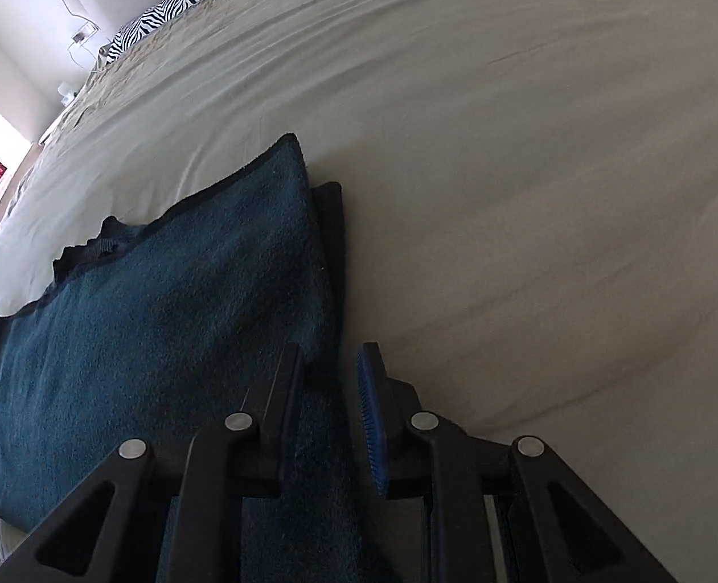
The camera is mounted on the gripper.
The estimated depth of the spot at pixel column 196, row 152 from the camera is 31 cm.
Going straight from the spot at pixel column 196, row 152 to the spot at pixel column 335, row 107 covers 15 cm.
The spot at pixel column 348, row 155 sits 23 cm from the camera.
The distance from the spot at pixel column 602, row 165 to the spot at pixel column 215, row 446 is 23 cm.
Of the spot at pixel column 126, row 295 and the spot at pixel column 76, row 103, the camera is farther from the spot at pixel column 76, row 103.
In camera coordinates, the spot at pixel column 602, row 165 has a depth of 16 cm.
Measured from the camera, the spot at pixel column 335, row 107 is 26 cm away.
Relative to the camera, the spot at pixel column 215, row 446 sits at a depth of 7 cm.
